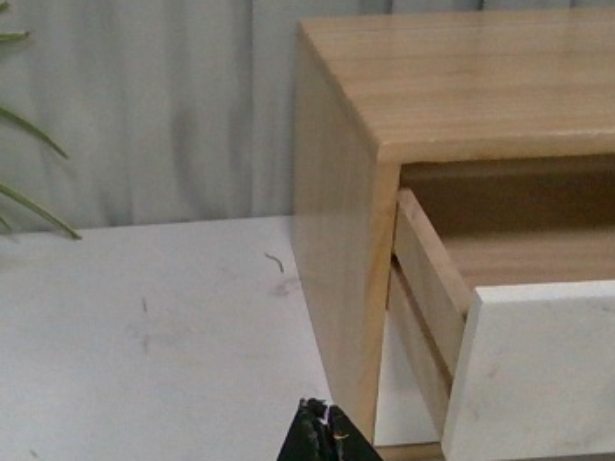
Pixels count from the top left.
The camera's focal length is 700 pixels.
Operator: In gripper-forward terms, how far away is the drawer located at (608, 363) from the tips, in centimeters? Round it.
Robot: 13 centimeters
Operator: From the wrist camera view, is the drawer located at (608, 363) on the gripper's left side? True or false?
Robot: false
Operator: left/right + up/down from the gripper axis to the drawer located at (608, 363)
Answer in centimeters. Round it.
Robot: right 13 centimeters / down 9 centimeters
